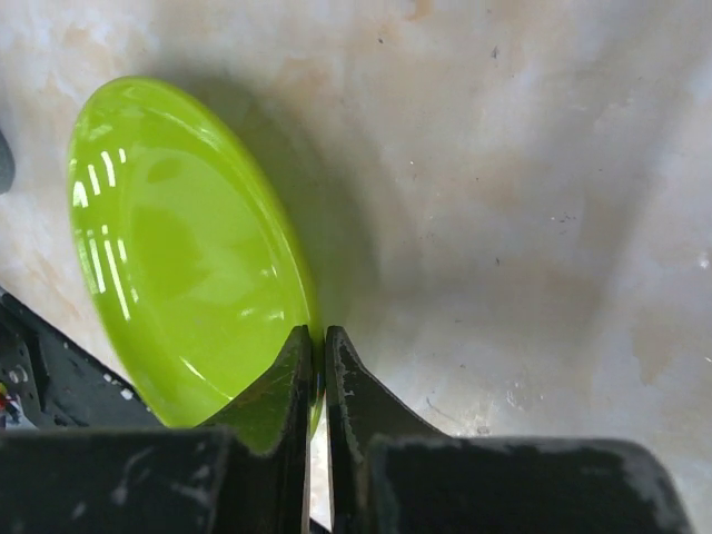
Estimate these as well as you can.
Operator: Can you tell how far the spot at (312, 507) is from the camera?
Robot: The spot at (312, 507) is at a depth of 0.206 m.
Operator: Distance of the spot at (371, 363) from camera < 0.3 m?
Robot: Yes.
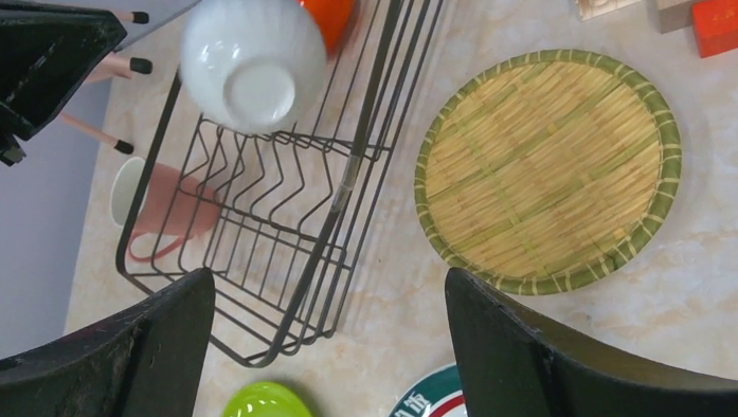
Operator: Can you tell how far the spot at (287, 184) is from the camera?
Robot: The spot at (287, 184) is at a depth of 0.499 m.
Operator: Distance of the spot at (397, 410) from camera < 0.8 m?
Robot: Yes.
